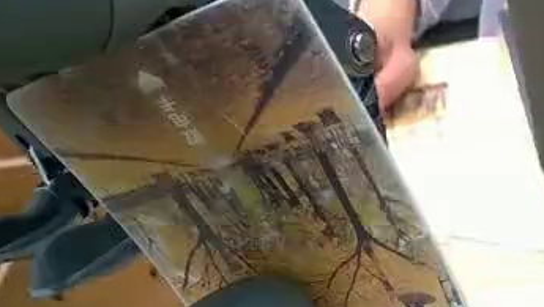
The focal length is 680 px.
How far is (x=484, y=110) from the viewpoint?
375 millimetres

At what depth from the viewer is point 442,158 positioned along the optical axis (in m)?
0.345

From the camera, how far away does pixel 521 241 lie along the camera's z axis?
0.259 metres

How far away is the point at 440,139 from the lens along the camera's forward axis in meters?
0.365

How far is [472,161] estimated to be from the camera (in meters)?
0.331

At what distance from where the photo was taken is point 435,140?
0.364 m
